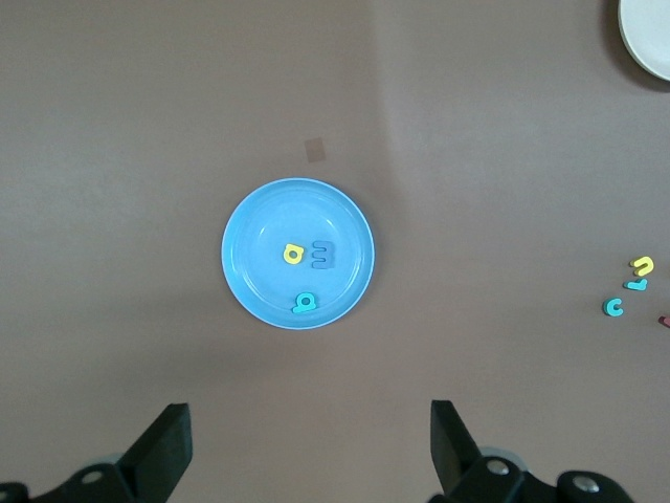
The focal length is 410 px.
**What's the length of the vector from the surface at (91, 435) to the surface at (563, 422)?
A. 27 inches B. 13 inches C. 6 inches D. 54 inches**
A

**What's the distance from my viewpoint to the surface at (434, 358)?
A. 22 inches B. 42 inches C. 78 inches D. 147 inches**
A

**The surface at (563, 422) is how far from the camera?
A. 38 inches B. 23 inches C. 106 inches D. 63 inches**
B

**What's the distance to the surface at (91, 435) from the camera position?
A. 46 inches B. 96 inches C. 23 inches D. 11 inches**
C

